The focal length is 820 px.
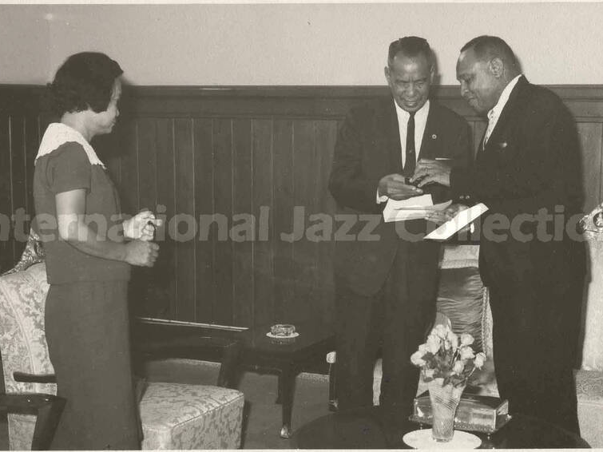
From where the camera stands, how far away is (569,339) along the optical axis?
302cm

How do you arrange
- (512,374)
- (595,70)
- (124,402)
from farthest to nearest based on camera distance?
(595,70), (512,374), (124,402)

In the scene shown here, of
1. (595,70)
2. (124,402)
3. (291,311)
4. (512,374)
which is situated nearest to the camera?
(124,402)

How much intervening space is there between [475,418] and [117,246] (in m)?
1.23

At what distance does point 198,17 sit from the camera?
15.9 feet

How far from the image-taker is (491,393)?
11.8ft

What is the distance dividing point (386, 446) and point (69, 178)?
124 cm

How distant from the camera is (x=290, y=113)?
4.70 meters

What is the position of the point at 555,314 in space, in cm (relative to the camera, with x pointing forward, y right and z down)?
(298, 93, 32)

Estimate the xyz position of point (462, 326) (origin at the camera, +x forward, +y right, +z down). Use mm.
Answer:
(3790, 747, 466)

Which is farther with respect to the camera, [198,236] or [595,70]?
[198,236]

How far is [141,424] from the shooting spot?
9.19 feet

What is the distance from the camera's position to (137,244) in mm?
2571

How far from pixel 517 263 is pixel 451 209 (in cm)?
36

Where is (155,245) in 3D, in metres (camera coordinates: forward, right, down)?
(2.60, -0.47, 0.06)

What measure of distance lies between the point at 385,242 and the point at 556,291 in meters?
0.71

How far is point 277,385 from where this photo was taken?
184 inches

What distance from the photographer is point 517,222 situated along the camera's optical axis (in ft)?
9.91

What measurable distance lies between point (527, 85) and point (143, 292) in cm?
303

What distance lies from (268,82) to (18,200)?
170 centimetres

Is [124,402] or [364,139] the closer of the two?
[124,402]

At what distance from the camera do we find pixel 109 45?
16.7 feet

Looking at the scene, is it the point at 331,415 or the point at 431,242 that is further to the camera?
the point at 431,242
